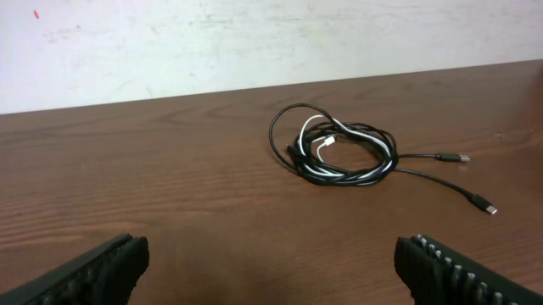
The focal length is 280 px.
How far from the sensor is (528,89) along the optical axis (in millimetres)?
638

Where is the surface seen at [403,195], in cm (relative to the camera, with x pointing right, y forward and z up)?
(16.4, 34.6, -5.4)

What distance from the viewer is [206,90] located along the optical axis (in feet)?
1.969

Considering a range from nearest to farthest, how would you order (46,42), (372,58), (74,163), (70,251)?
(70,251), (74,163), (46,42), (372,58)

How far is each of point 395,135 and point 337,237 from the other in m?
0.249

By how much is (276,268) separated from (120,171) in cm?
25.8

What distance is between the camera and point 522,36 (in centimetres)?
76.4

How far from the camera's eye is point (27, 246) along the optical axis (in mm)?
280

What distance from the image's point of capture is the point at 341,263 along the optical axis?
26.8 centimetres

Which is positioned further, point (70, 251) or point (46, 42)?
point (46, 42)

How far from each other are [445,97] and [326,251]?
1.658 feet

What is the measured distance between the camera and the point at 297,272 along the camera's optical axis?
260 millimetres

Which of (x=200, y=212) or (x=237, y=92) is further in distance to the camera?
(x=237, y=92)

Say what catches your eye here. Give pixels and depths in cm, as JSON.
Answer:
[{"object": "pale wall", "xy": [170, 42], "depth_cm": 52.9}]

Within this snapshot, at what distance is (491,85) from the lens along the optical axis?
65.7 centimetres

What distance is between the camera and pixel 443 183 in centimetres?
36.4

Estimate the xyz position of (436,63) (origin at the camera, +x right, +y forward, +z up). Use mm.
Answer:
(436, 732, 240)

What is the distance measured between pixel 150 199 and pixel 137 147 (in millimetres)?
128
